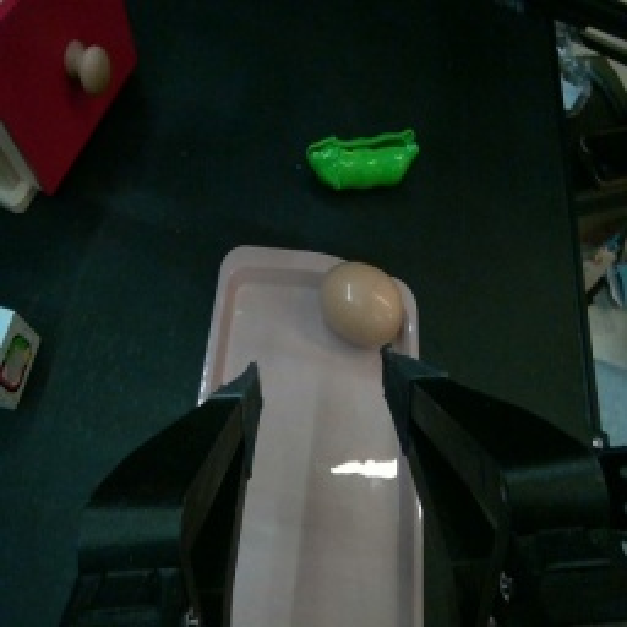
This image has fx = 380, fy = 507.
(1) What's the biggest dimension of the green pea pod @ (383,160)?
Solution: 8.7 cm
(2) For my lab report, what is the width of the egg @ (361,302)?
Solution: 5.4 cm
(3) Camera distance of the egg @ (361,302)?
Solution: 25.9 cm
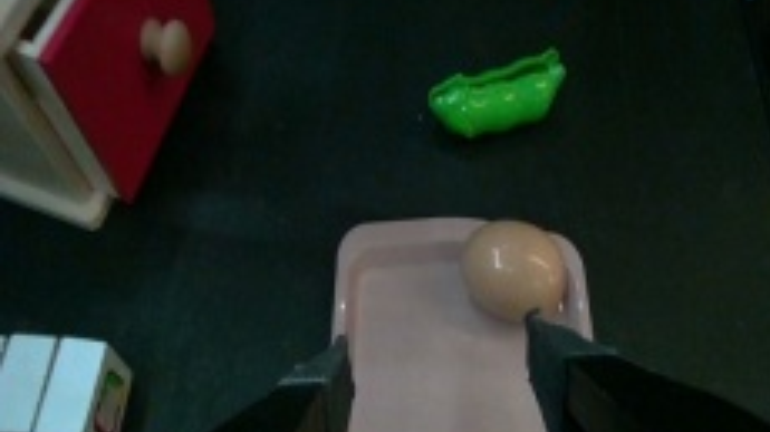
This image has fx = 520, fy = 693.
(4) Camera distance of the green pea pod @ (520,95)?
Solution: 35.0 cm
